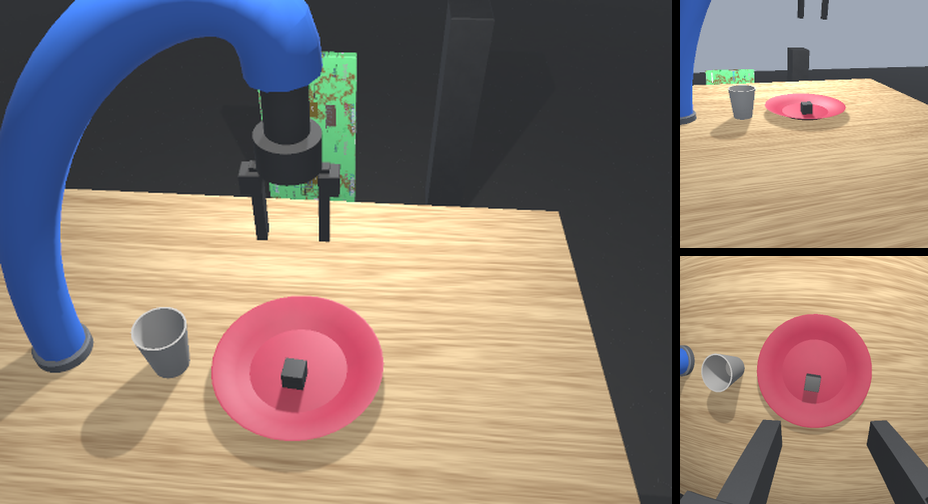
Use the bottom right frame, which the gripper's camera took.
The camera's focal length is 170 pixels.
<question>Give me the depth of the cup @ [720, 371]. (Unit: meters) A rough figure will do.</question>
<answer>Looks like 0.39 m.</answer>
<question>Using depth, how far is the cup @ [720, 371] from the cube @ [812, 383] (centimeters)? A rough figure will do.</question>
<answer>Just about 23 cm.</answer>
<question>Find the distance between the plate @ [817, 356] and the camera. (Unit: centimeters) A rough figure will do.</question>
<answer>It's about 39 cm away.</answer>
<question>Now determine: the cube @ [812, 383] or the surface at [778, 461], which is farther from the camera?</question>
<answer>The surface at [778, 461], I'd say.</answer>
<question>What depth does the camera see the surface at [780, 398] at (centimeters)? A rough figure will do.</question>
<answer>Estimated at 40 cm.</answer>
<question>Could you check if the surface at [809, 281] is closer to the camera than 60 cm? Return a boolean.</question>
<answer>true</answer>
